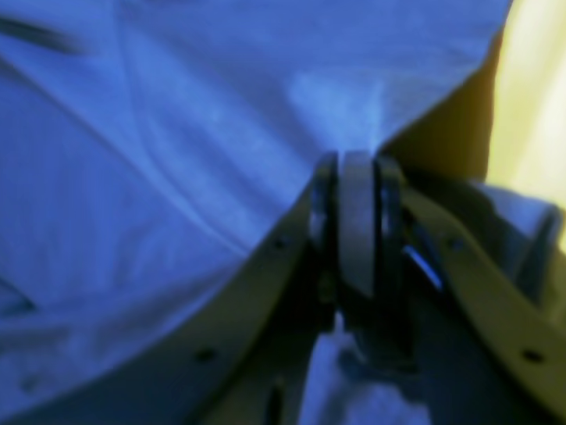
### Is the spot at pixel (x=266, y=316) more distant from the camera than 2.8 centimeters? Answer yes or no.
Yes

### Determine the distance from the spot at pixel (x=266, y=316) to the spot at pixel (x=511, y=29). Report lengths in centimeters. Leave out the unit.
15.9

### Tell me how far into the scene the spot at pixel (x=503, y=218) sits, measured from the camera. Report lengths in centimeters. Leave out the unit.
15.8

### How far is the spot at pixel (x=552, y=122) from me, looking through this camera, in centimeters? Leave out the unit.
15.5

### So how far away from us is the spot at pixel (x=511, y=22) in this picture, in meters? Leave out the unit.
0.158

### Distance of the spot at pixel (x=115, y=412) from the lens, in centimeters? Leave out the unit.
5.3

